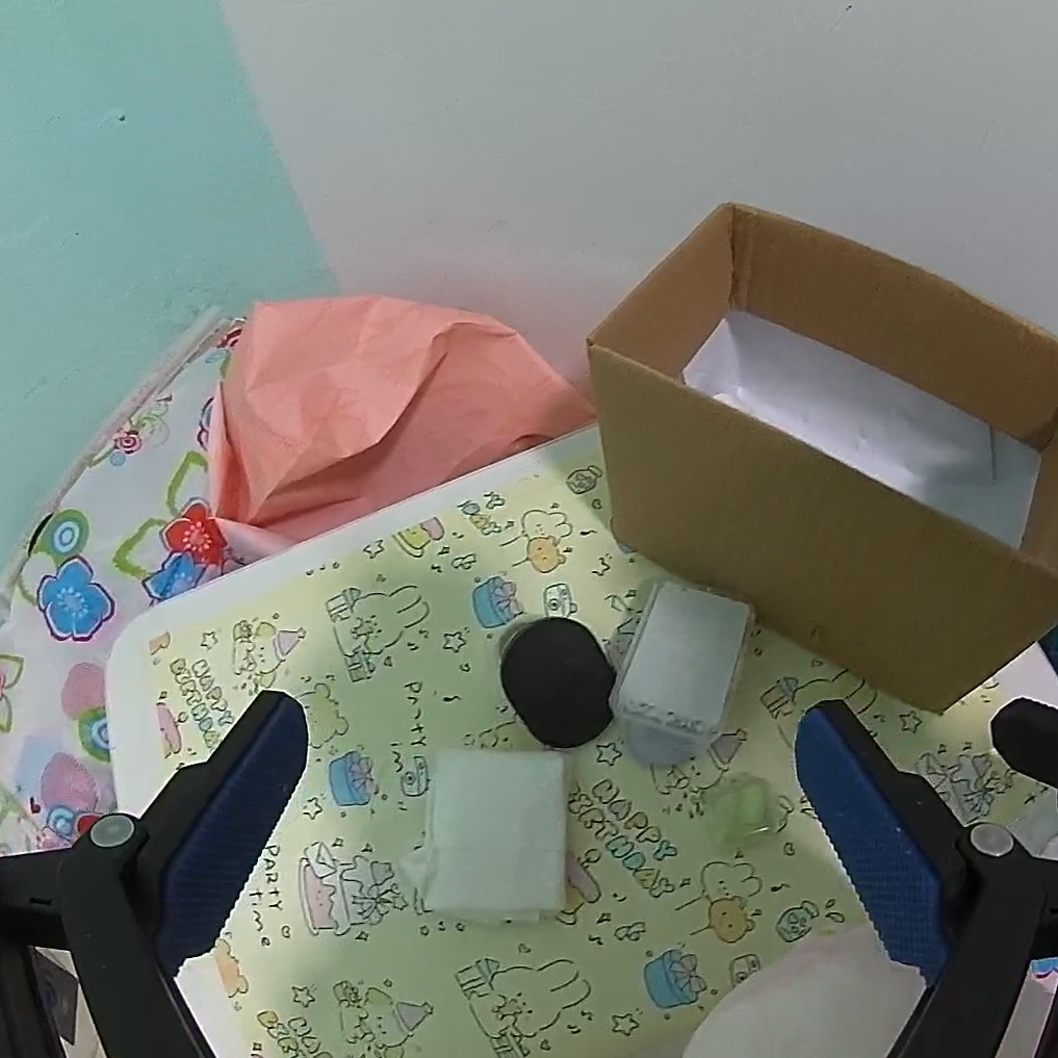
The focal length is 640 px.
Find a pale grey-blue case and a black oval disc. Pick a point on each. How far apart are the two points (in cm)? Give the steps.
Pale grey-blue case: at (681, 681), depth ≈ 28.7 cm
Black oval disc: at (555, 685), depth ≈ 30.3 cm
Difference across the image ≈ 6.0 cm
Depth difference = 30.3 − 28.7 = 1.6 cm
Straight-line distance = √(difference across the image² + depth difference²) = √(6.0² + 1.6²) = 6.2 cm
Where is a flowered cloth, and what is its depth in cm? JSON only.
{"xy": [71, 593], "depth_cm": 39.8}
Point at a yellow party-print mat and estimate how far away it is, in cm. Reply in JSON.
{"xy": [436, 970], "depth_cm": 24.7}
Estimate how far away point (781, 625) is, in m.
0.32
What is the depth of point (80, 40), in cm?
32.8
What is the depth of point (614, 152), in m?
0.36
